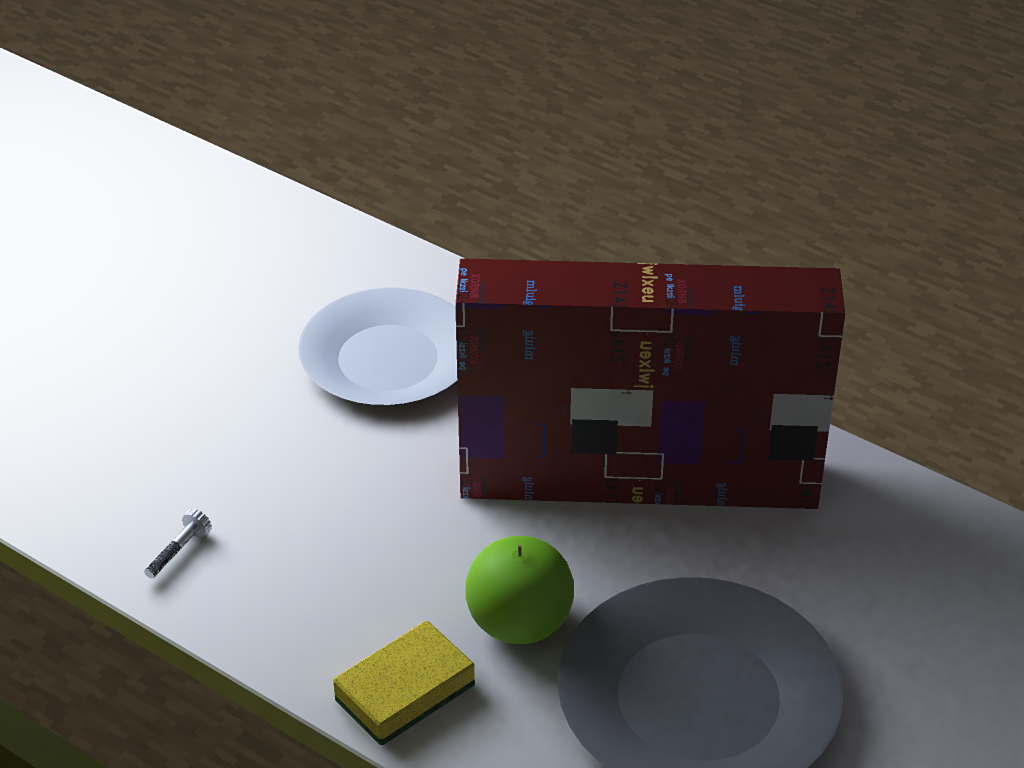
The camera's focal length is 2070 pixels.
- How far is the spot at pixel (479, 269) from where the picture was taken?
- Approximately 1.57 m.
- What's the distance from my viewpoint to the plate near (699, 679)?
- Approximately 1.54 m.
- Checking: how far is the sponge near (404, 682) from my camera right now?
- Approximately 1.51 m.
